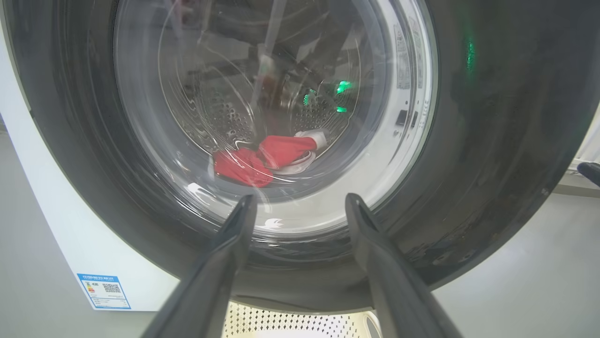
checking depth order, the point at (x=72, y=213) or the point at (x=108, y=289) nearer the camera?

The point at (x=72, y=213)

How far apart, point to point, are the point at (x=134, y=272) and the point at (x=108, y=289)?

7.5 centimeters

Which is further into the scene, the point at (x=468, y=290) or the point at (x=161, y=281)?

The point at (x=468, y=290)

